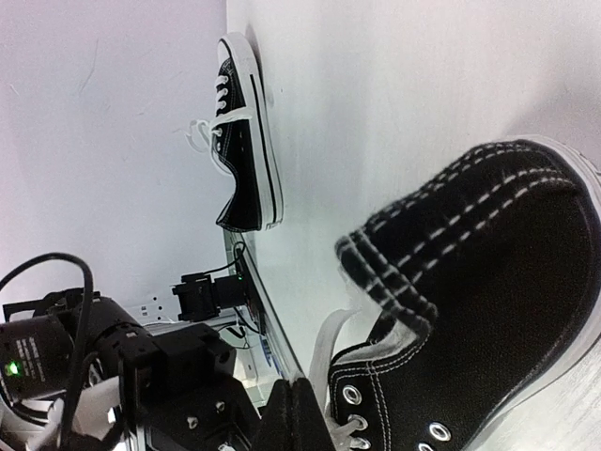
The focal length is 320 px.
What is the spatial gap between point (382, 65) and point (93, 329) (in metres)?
0.237

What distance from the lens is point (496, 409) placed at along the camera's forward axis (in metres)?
0.067

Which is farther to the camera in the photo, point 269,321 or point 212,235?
point 212,235

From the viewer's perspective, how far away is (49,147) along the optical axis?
20.28 inches

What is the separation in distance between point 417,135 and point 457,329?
8.8 centimetres

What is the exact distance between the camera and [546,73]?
6.6 centimetres

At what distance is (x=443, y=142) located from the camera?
11.5 cm

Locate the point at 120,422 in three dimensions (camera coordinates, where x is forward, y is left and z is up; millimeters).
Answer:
(140, 97, -110)

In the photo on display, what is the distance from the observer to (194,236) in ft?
2.375

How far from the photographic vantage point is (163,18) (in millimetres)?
490

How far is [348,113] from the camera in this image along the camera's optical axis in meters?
0.183

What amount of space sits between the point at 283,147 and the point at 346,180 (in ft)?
0.433

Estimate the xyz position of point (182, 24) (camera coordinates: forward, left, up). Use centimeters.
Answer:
(50.9, 21.1, 38.1)

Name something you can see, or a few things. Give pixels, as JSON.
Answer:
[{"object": "flat lace", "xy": [331, 343]}]

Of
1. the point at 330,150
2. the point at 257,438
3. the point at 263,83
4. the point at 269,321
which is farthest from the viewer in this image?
the point at 269,321

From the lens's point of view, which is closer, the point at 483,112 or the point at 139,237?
the point at 483,112

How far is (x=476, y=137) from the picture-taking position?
9.9cm

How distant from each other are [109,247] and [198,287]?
0.270m
